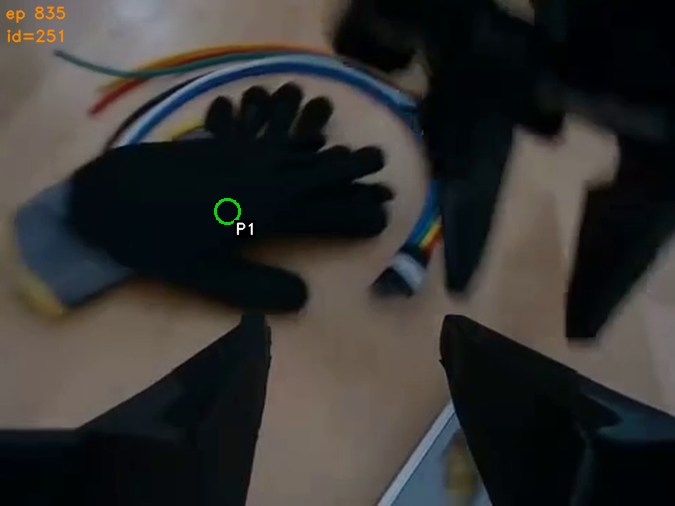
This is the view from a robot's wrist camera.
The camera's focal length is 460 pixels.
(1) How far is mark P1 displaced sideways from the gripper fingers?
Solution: Maybe 57 millimeters left.
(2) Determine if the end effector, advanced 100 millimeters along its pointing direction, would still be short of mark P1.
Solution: yes
